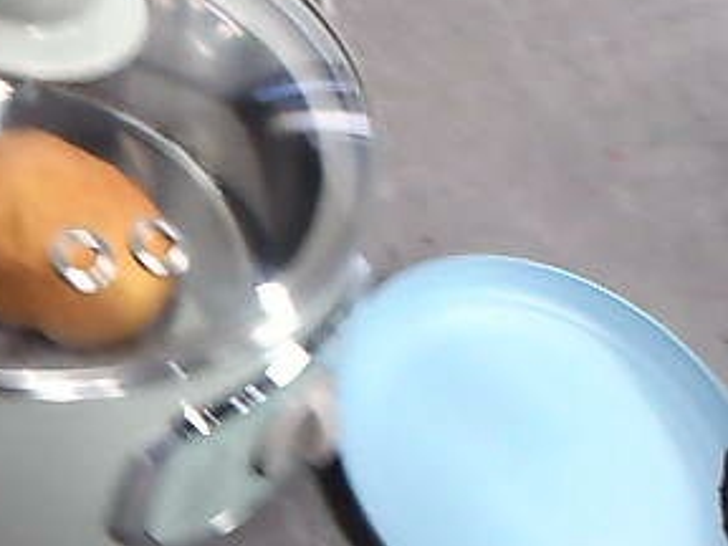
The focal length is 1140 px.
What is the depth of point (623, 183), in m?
0.653
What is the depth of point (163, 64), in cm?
46.4
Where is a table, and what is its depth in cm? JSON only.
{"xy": [580, 16], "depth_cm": 75.8}
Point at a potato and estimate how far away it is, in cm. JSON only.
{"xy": [41, 236], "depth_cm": 36.7}
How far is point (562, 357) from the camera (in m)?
0.538
